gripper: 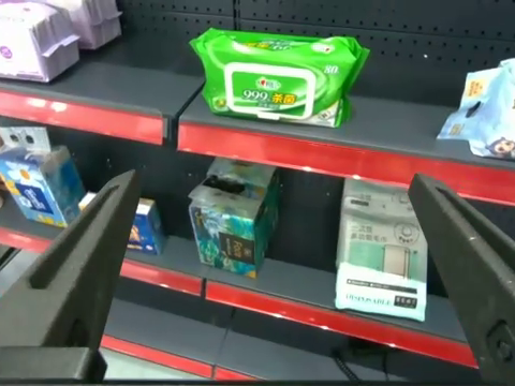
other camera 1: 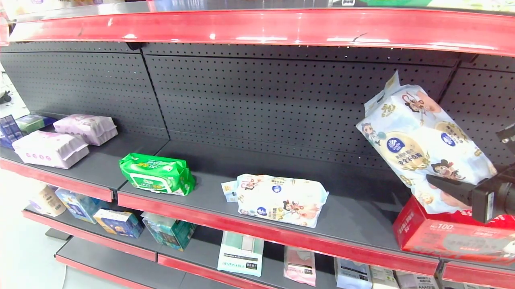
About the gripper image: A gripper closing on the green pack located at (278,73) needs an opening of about 10.8cm.
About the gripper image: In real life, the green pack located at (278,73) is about 18.9cm long.
